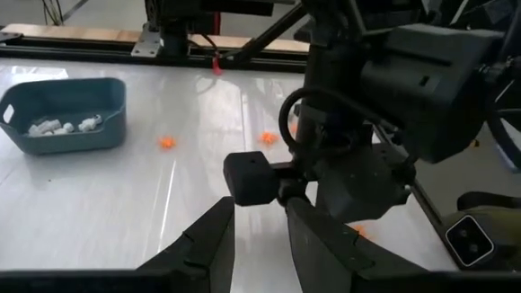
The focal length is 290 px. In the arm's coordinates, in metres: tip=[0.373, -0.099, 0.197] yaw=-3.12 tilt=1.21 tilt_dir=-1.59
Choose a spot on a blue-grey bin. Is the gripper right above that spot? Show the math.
Blue-grey bin: pixel (66, 101)
Spot straight below the gripper: below the picture
Gap right in the picture ≈ -0.253 m
Gap up in the picture ≈ 0.318 m
Picture right, in the arm's axes = (cos(yaw), sin(yaw)) = (cos(-3.12), sin(-3.12)) = (-1.000, -0.022)
Picture up, in the arm's axes = (-sin(yaw), cos(yaw)) = (0.022, -1.000)
Move = gap right × picture right + gap up × picture up = -0.253 × (-1.000, -0.022) + 0.318 × (0.022, -1.000) = (0.260, -0.312) m
Goal = tip + move = (0.373, -0.099) + (0.260, -0.312) = (0.633, -0.411) m
Distance to move = √(0.260² + (-0.312)²) = 0.406 m
Lined up (within 0.02 m)? 0.406 ≥ 0.02, so no
